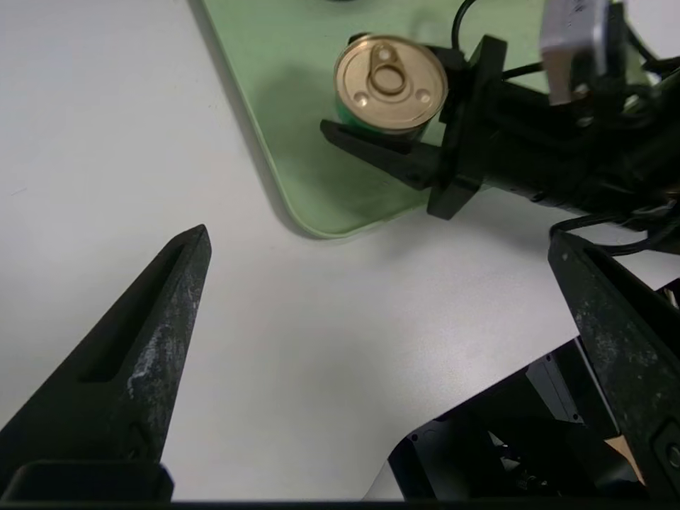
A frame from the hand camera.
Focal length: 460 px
Can I get the width of the gold-lidded green food can?
2.7 in.
Range to the gold-lidded green food can?
10.6 in.
